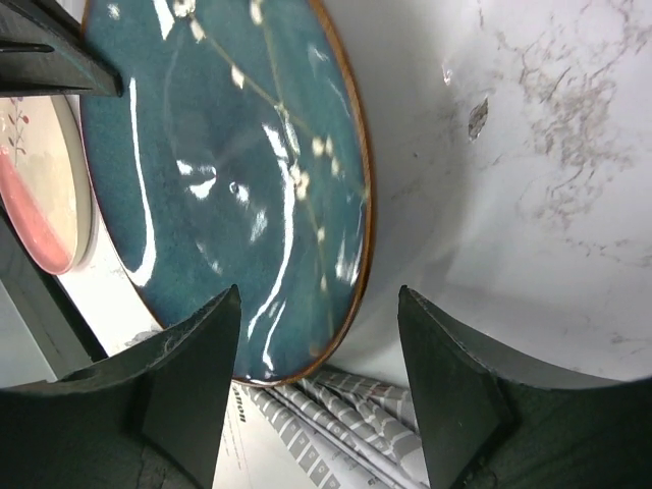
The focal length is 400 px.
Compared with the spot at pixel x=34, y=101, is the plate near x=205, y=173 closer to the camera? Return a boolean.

true

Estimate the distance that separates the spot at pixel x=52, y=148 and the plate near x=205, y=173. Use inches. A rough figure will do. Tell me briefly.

The spot at pixel x=52, y=148 and the plate near x=205, y=173 sit about 9 in from each other.

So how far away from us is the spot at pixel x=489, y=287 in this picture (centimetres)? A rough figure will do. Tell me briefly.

The depth of the spot at pixel x=489, y=287 is 14 cm.

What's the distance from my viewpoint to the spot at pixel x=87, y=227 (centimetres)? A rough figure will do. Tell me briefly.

The spot at pixel x=87, y=227 has a depth from the camera of 34 cm.

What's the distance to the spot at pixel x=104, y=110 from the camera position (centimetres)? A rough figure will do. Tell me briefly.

From the lens, the spot at pixel x=104, y=110 is about 24 cm away.

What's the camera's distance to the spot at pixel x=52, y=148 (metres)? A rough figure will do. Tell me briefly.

The spot at pixel x=52, y=148 appears at a camera distance of 0.35 m.

